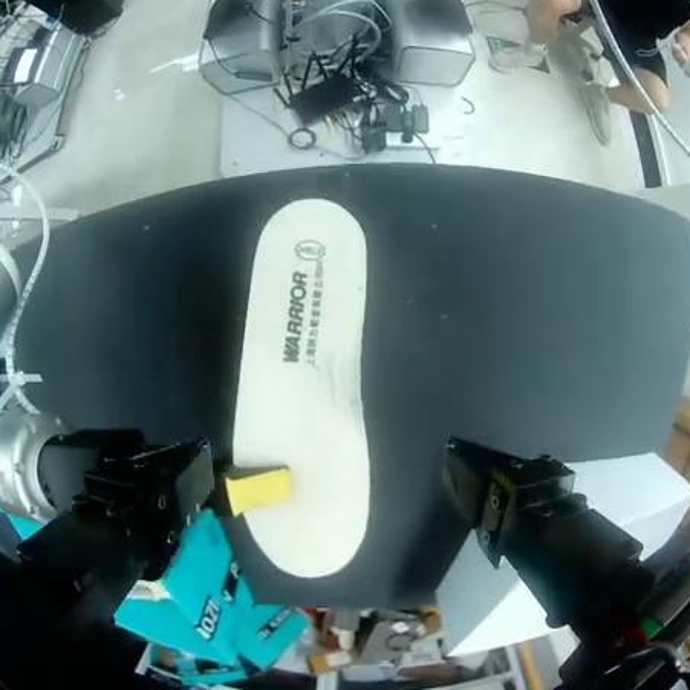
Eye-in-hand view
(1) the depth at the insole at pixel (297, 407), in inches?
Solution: 7.2 in, roughly.
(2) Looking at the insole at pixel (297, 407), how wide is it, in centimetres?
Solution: It's about 7.0 cm across.
